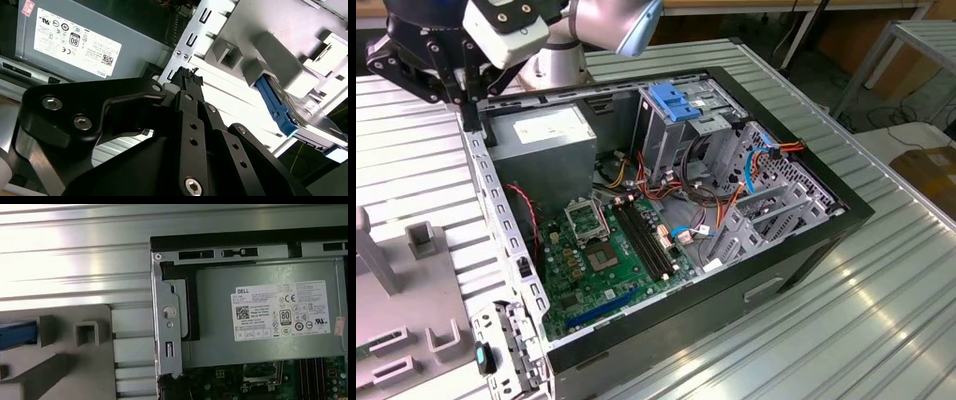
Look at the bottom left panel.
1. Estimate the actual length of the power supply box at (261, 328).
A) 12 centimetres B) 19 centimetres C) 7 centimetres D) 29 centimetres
A) 12 centimetres
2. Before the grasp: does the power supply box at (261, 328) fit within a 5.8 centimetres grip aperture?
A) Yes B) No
B) No
